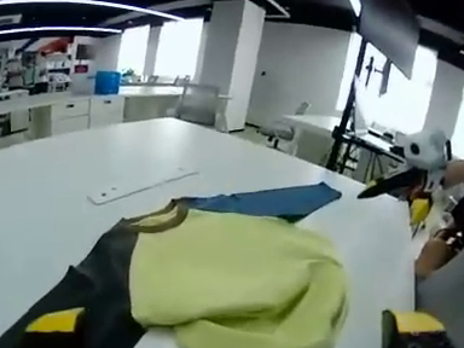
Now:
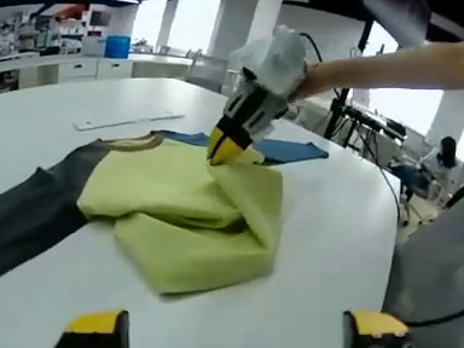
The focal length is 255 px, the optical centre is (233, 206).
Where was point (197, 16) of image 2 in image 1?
[181, 41]
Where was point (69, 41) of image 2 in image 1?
[56, 75]
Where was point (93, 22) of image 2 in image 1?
[79, 55]
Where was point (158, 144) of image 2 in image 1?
[184, 217]
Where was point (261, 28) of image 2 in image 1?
[247, 49]
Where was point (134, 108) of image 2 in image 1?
[144, 166]
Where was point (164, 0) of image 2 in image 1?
[147, 28]
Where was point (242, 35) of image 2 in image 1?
[228, 58]
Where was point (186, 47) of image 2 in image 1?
[173, 74]
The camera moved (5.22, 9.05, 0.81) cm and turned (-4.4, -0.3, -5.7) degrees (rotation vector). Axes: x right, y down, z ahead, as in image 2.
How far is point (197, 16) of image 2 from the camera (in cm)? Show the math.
Match in image 1: (181, 41)
Lens distortion: too large to triangulate
Depth ≈ 480.4 cm
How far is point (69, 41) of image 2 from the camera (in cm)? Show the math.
Match in image 1: (56, 75)
Lens distortion: too large to triangulate
Depth ≈ 392.0 cm
